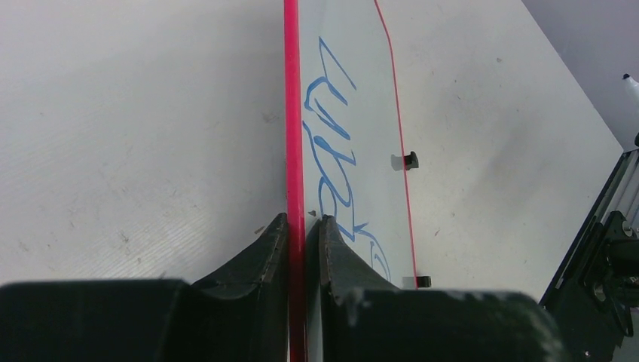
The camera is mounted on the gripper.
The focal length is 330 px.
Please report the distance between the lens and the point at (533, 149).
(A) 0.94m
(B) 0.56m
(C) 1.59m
(B)
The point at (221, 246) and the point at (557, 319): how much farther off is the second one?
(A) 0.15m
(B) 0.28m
(A)
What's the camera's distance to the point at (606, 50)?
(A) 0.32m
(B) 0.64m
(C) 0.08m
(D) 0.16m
(B)
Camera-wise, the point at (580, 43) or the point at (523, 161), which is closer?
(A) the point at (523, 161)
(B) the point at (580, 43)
(A)
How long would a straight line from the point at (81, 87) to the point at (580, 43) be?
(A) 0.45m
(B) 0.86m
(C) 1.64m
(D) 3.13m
(B)
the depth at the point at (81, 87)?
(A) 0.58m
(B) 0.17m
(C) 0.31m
(C)
